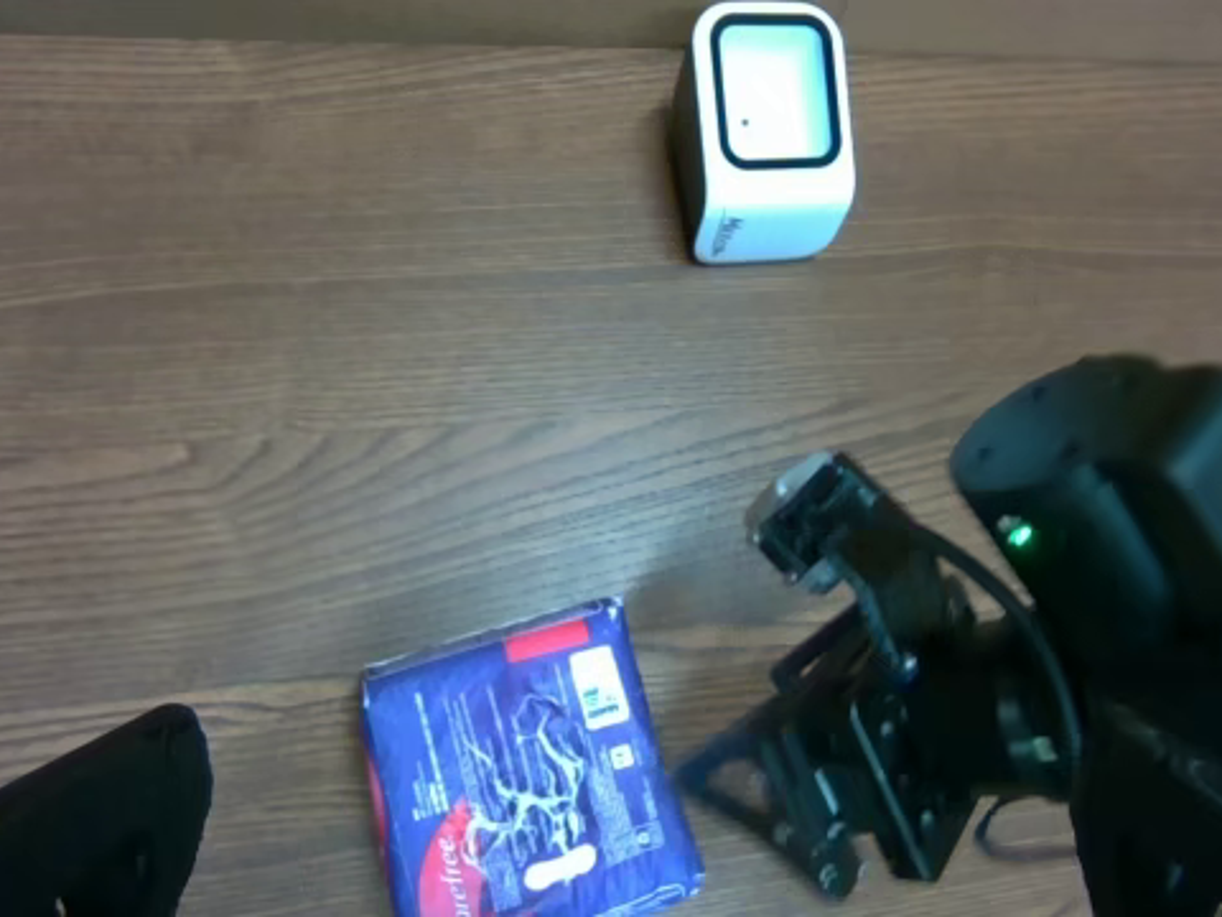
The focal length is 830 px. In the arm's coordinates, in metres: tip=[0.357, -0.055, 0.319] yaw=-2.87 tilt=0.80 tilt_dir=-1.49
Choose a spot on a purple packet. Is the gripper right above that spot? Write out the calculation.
Purple packet: at (530, 818)
Going straight down, the gripper lands at: (502, 744)
Offset right in the picture ≈ 0.014 m
Offset up in the picture ≈ -0.029 m
Picture right, in the arm's axes = (cos(yaw), sin(yaw)) = (cos(-2.87), sin(-2.87)) = (-0.963, -0.268)
Picture up, in the arm's axes = (-sin(yaw), cos(yaw)) = (0.268, -0.963)
Move = offset right × picture right + offset up × picture up = 0.014 × (-0.963, -0.268) + (-0.029) × (0.268, -0.963) = (-0.021, 0.024) m
Target = tip + move = (0.357, -0.055) + (-0.021, 0.024) = (0.336, -0.031) m
Distance to move = √((-0.021)² + 0.024²) = 0.032 m
Lined up (within 0.02 m)? 0.032 ≥ 0.02, so no
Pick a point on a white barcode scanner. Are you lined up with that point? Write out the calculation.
White barcode scanner: at (762, 92)
Going straight down, the gripper lands at: (502, 744)
Offset right in the picture ≈ 0.120 m
Offset up in the picture ≈ 0.337 m
Picture right, in the arm's axes = (cos(yaw), sin(yaw)) = (cos(-2.87), sin(-2.87)) = (-0.963, -0.268)
Picture up, in the arm's axes = (-sin(yaw), cos(yaw)) = (0.268, -0.963)
Move = offset right × picture right + offset up × picture up = 0.120 × (-0.963, -0.268) + 0.337 × (0.268, -0.963) = (-0.025, -0.357) m
Target = tip + move = (0.357, -0.055) + (-0.025, -0.357) = (0.332, -0.412) m
Distance to move = √((-0.025)² + (-0.357)²) = 0.358 m
Lined up (within 0.02 m)? 0.358 ≥ 0.02, so no
